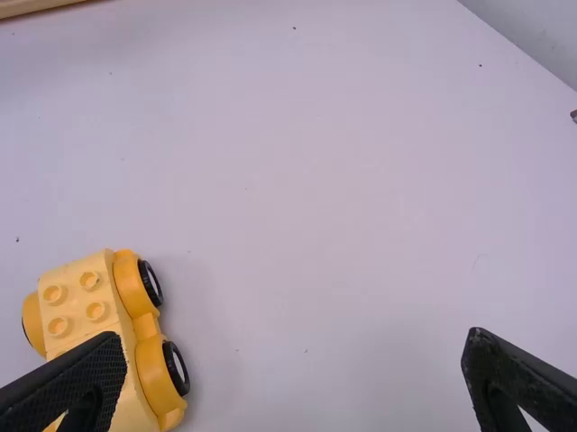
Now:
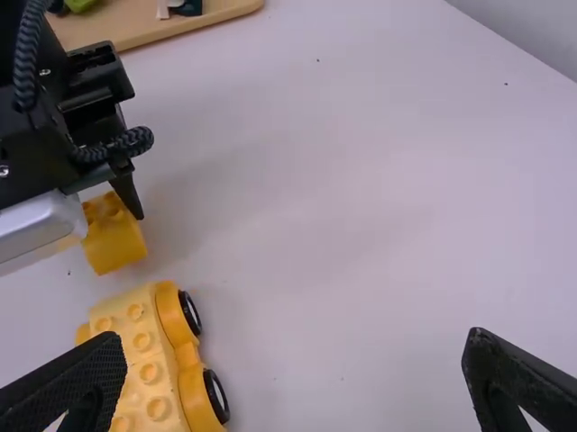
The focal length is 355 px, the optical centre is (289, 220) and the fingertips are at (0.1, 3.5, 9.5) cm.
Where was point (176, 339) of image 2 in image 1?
[134, 310]
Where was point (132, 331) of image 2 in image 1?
[85, 300]
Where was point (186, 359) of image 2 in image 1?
[144, 330]
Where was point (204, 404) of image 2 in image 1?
[162, 376]
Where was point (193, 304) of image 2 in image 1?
[154, 274]
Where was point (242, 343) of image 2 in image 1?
[204, 315]
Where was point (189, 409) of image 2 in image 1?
[147, 381]
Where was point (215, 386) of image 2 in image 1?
[174, 358]
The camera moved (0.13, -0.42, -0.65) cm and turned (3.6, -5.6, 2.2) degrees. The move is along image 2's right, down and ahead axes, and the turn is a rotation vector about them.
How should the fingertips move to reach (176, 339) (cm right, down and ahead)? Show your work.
Same point in image 1: (134, 310)
Lens distortion: small
With the camera's turn undone = (134, 310) rotated by (-3.6, 5.6, -2.2) degrees = (175, 336)
Disparity in y = 336 - 339 = -3 px, too small to triangulate
Depth by eye ≈ 18.1 cm
Right of the camera = (x - centre x) · depth / focal length = (176 - 289) · 18.1 / 355 = -5.8 cm
Down from the camera = (y - centre y) · depth / focal length = (339 - 220) · 18.1 / 355 = 6.1 cm
From the fingertips = (right, down, depth) - fingertips = (-5.8, 6.1, 18.1) - (0.1, 3.5, 9.5) = (-5.9, 2.6, 8.6) cm
Between the fingers? no
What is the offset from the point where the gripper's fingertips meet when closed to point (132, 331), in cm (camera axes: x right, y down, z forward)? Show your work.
Same point in image 1: (85, 300)
Lens distortion: small
With the camera's turn undone = (85, 300) rotated by (-3.6, 5.6, -2.2) degrees = (129, 326)
Disparity in y = 326 - 331 = -5 px, too small to triangulate
Depth by eye ≈ 17.1 cm
Right of the camera = (x - centre x) · depth / focal length = (132 - 289) · 17.1 / 355 = -7.6 cm
Down from the camera = (y - centre y) · depth / focal length = (331 - 220) · 17.1 / 355 = 5.3 cm
From the fingertips = (right, down, depth) - fingertips = (-7.6, 5.3, 17.1) - (0.1, 3.5, 9.5) = (-7.7, 1.8, 7.6) cm
Between the fingers? no
